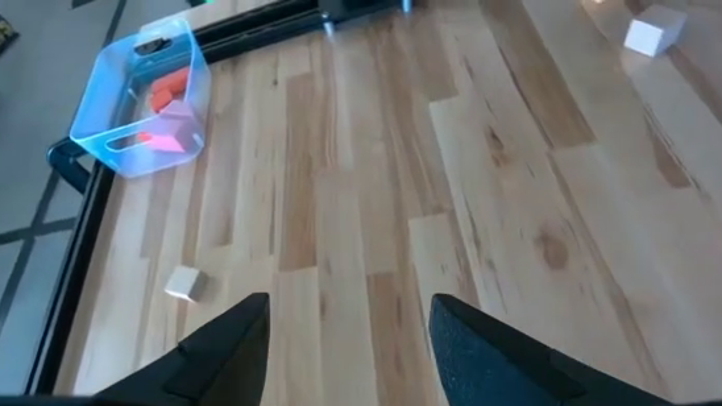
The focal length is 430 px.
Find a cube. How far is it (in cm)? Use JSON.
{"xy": [655, 27], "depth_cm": 38.8}
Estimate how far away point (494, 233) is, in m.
0.362
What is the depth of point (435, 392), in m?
0.313
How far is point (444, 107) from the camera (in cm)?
45.2
